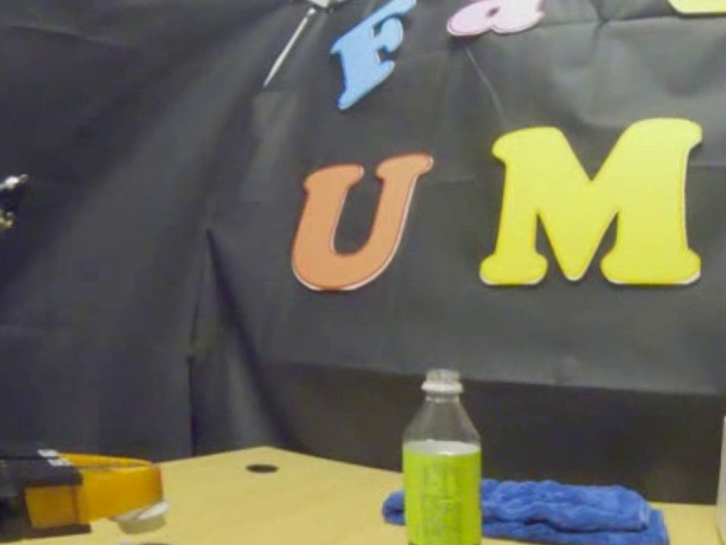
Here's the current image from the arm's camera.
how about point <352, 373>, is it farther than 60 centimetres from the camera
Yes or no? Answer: Yes
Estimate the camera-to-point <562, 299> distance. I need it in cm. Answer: Approx. 75.9 centimetres
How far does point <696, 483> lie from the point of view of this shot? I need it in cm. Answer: Approx. 56.2 centimetres
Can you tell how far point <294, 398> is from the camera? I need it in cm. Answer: Approx. 110.8 centimetres
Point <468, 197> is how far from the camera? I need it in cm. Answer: Approx. 94.6 centimetres
